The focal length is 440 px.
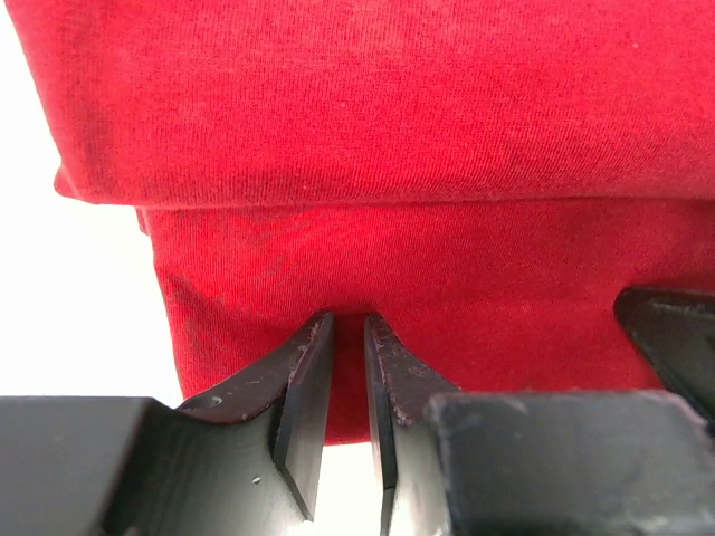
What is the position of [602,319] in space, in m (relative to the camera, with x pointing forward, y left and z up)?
(0.139, -0.078, -0.015)

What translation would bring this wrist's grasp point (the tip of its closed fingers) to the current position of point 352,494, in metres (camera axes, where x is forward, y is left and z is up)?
(0.013, -0.003, -0.066)

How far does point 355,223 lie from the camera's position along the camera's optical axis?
126 mm

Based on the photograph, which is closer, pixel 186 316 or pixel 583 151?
pixel 583 151

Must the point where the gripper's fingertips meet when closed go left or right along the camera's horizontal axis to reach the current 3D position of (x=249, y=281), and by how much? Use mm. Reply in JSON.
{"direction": "left", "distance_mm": 26}

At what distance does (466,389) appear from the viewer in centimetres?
14.2

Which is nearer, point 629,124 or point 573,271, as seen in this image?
point 629,124

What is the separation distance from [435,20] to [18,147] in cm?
13.0

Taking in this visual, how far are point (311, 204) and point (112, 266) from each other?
3.01 inches

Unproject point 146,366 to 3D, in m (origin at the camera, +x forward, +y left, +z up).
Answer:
(0.150, 0.074, -0.032)

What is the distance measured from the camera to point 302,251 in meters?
0.126

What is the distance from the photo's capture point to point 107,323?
146 mm

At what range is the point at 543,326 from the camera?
13.9 cm

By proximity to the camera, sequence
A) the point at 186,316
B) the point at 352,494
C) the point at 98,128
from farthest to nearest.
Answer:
the point at 352,494 > the point at 186,316 > the point at 98,128

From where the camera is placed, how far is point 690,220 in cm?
13.2

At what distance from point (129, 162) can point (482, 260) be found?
0.098m

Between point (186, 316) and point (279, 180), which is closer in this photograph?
point (279, 180)

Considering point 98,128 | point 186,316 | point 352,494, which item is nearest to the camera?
point 98,128

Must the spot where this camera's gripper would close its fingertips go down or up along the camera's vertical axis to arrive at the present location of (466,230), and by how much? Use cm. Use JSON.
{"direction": "up", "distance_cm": 2.9}

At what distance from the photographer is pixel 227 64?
98 mm

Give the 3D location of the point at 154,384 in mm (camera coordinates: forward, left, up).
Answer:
(151, 72, -38)

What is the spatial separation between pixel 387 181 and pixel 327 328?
4.4 centimetres

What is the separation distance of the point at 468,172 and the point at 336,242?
42mm

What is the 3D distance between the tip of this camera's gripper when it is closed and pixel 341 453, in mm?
52

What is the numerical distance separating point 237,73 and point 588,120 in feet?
0.275

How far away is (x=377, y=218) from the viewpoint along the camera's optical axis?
0.411 feet

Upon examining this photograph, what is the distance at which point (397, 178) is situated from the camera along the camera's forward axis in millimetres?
108
